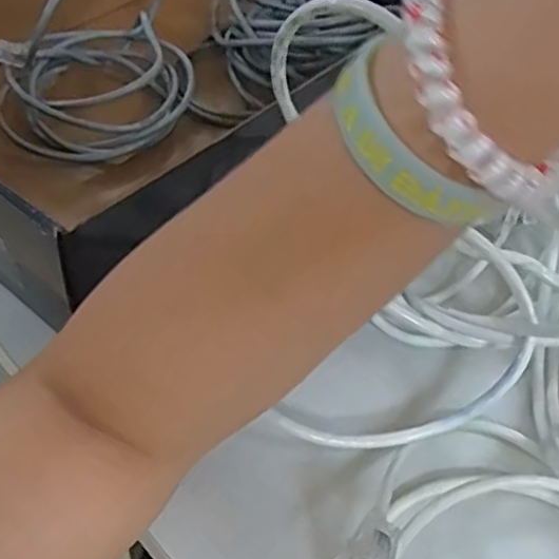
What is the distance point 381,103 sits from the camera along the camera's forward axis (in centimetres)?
15.3

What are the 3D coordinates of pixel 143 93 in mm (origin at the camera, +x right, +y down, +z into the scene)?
(-87, -120, 440)

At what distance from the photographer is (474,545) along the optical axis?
0.909 ft

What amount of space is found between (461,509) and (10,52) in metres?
0.340

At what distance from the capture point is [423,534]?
0.909 ft

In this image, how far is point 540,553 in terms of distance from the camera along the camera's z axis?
0.276 m

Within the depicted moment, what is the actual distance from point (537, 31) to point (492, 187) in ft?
0.103

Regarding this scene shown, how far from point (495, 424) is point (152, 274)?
171 mm

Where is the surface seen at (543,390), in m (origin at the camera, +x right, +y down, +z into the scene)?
(0.120, 0.051, 0.320)

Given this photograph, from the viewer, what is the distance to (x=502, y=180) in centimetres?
14.6

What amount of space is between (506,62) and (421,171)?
28 mm

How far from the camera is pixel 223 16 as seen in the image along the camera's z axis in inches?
18.71

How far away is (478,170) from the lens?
14.3cm

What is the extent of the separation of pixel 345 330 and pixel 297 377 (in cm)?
2.8

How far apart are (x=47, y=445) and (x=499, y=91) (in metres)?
0.171

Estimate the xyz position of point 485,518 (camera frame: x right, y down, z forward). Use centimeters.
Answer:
(8.4, 9.7, 28.5)

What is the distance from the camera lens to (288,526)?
27.4cm

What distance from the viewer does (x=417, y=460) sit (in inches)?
11.64
